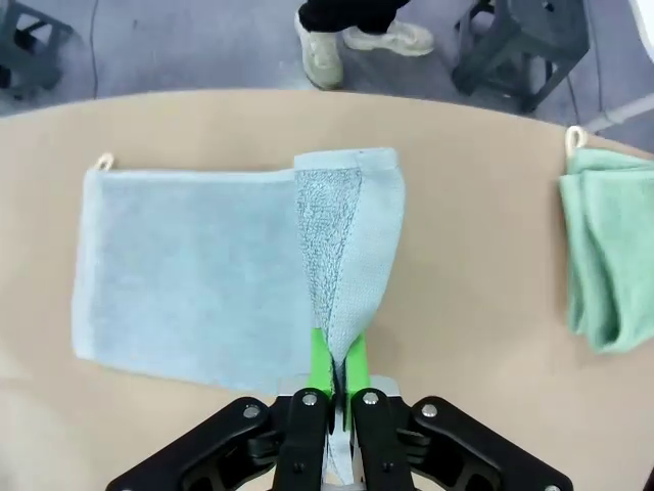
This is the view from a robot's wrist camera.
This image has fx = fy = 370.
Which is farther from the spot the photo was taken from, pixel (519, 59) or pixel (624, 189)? It's pixel (519, 59).
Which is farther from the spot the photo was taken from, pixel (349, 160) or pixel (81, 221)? It's pixel (81, 221).
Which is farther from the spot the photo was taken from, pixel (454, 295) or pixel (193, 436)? It's pixel (454, 295).
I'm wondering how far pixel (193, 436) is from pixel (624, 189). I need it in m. Roughly 0.364 metres in a straight line.
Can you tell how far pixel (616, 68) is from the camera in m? Maybe 1.096 metres.
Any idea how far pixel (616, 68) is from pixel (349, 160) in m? Just about 1.759 metres.
